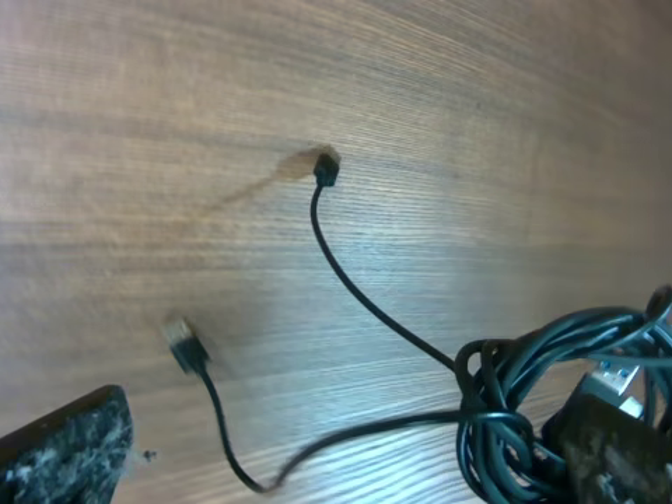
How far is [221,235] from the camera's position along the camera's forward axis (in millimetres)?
252

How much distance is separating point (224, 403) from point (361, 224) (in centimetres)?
13.8

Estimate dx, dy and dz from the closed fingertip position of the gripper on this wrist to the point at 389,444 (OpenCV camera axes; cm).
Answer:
(3.7, 10.8, 23.6)

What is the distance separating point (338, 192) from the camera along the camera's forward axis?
28.9cm

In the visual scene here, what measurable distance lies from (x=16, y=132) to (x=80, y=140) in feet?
0.080

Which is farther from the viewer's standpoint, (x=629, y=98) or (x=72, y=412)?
(x=629, y=98)

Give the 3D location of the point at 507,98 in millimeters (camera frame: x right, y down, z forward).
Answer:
(140, -125, 364)

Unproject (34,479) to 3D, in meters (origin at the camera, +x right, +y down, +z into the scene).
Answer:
(-0.045, 0.034, 0.069)

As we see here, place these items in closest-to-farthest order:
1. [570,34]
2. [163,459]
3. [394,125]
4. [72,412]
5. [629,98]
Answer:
1. [72,412]
2. [163,459]
3. [394,125]
4. [570,34]
5. [629,98]

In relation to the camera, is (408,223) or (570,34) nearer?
(408,223)

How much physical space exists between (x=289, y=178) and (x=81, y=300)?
0.125 m

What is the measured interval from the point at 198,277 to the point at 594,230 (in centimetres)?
39.6

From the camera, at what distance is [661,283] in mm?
544

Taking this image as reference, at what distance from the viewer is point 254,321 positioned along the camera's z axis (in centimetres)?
26.7

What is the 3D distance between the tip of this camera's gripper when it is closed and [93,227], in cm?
17.8

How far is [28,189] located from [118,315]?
0.229ft

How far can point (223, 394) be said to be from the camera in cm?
26.1

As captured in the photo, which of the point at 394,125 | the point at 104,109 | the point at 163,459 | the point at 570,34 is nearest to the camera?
the point at 104,109

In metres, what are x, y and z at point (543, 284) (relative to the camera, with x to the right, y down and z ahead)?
(0.193, 0.031, 0.413)

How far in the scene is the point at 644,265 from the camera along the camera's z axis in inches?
20.37

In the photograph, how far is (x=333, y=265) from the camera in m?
0.291

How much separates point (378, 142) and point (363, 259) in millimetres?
79

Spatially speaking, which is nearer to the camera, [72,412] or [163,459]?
[72,412]

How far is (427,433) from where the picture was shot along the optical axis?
1.151 ft

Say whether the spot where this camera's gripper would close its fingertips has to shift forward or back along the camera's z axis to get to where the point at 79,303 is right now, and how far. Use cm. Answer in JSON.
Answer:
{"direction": "forward", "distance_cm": 12.4}

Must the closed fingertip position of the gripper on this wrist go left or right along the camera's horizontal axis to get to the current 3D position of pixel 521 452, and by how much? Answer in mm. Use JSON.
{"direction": "right", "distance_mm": 51}

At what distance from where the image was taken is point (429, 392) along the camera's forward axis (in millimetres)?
348
